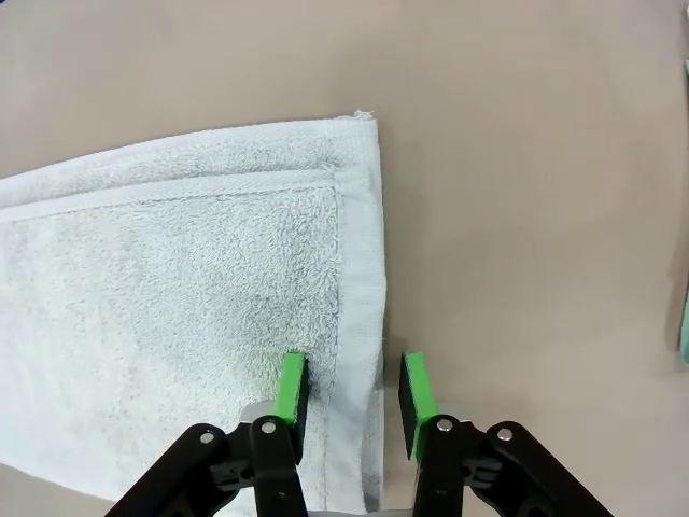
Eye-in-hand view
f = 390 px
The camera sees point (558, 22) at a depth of 12.3 cm.
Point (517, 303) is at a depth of 15.2 cm.
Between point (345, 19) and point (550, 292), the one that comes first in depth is point (345, 19).
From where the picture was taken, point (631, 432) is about 17.0 cm away.
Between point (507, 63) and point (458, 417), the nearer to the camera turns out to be point (458, 417).
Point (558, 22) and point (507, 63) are 3.5 cm apart.
